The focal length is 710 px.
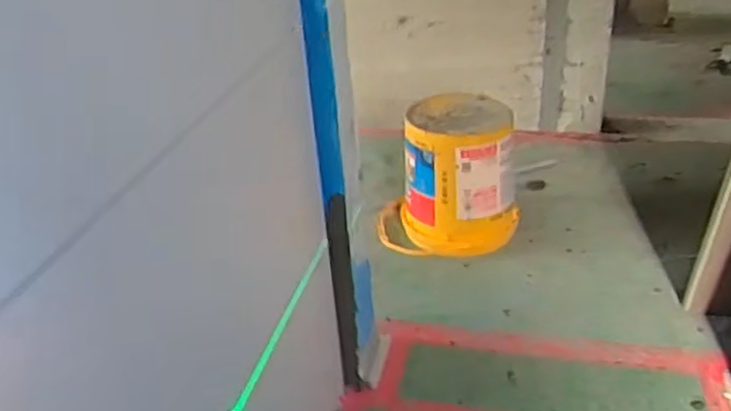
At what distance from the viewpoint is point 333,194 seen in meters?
1.243

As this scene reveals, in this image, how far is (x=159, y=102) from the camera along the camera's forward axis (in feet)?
2.981

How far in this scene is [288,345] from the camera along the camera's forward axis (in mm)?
1321

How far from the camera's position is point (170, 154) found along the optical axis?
0.899 meters

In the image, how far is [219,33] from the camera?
94.3cm

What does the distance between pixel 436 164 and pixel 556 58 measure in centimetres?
83.0

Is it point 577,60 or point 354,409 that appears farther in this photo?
point 577,60

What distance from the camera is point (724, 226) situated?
1262mm

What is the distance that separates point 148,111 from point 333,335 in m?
0.634

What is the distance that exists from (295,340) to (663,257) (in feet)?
3.128

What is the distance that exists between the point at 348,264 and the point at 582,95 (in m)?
1.327

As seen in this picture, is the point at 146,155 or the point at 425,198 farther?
the point at 425,198

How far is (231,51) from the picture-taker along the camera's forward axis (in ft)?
3.055

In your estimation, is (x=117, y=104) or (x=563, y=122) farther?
(x=563, y=122)

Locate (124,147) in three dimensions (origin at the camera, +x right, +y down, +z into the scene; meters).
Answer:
(-0.303, -0.074, 0.896)

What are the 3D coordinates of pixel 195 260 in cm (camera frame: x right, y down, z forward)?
(-21.5, 6.9, 89.7)

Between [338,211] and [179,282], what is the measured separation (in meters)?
0.432

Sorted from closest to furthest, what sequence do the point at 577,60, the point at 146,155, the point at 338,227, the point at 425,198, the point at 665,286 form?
the point at 146,155 < the point at 338,227 < the point at 665,286 < the point at 425,198 < the point at 577,60

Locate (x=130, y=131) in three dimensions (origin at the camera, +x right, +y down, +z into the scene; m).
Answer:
(-0.297, -0.093, 0.899)

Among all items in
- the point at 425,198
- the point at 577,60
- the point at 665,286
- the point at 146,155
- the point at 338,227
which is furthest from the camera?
the point at 577,60

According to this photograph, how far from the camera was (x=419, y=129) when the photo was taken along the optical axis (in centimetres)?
174.7

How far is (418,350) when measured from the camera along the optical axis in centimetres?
158.9

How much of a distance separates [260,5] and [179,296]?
39.6 cm
